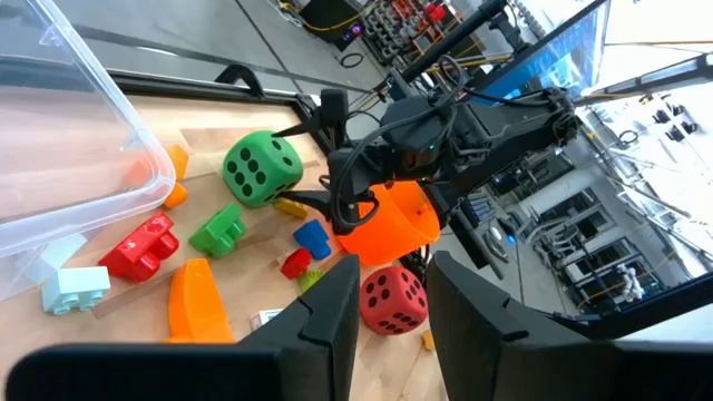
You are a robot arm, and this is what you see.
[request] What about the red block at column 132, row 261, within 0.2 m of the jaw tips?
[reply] No
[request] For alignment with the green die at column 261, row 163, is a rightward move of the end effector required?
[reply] No
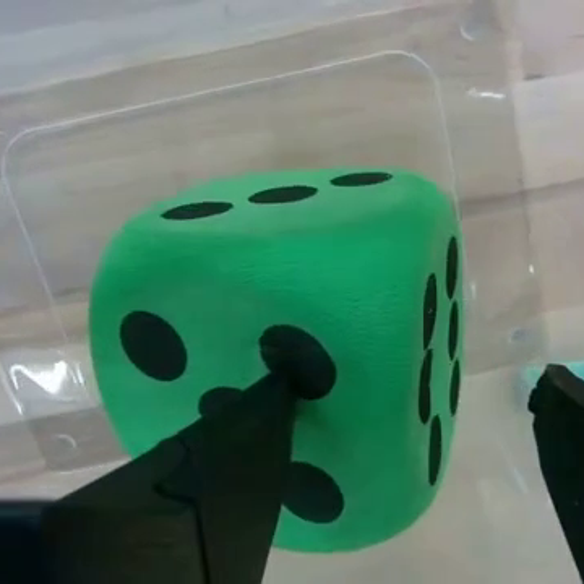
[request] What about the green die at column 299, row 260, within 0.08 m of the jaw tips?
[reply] Yes
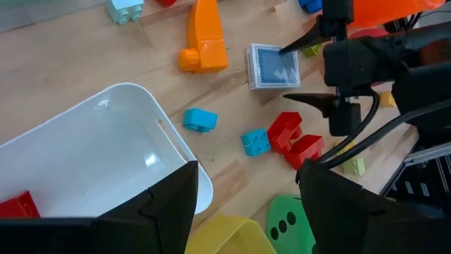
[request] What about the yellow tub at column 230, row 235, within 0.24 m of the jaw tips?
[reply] Yes
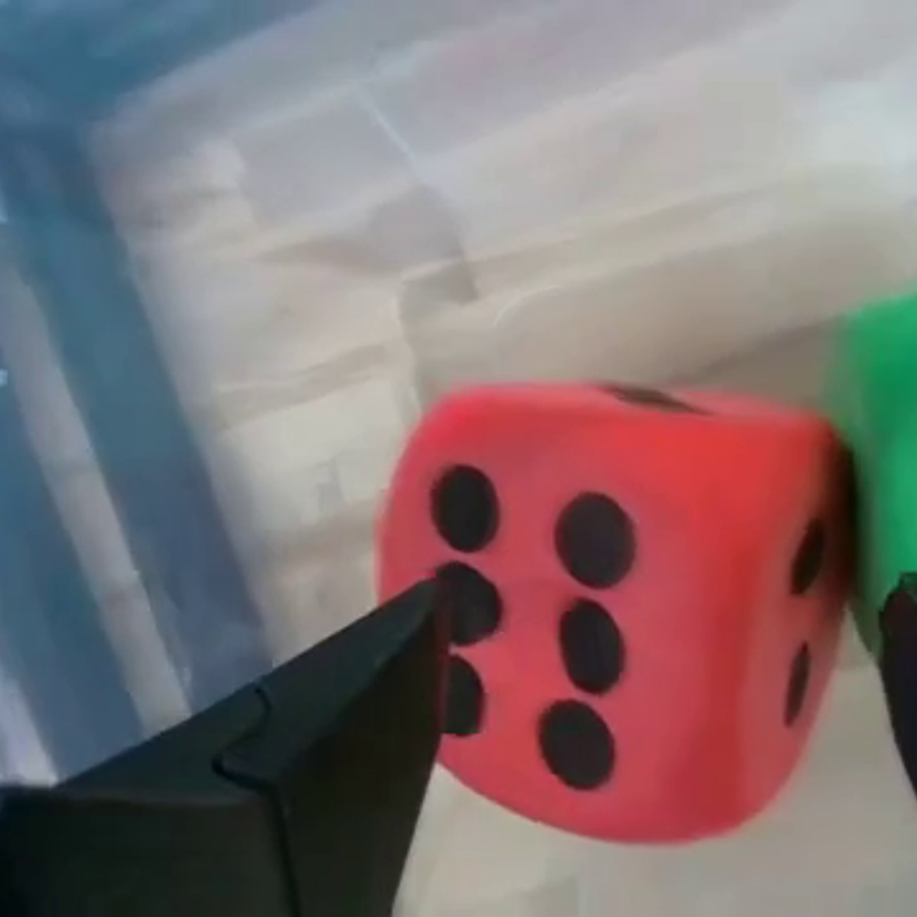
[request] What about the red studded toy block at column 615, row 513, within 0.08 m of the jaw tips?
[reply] Yes
